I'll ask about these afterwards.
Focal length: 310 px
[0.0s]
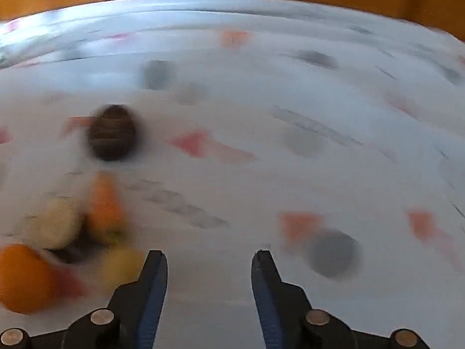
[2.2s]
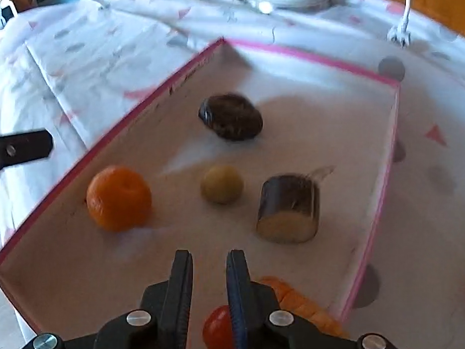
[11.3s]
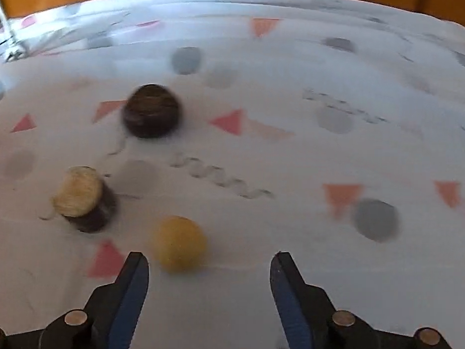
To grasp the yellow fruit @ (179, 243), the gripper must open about 2.7 centimeters.
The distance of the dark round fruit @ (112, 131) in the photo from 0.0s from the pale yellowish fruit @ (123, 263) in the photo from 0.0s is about 9.8 centimeters.
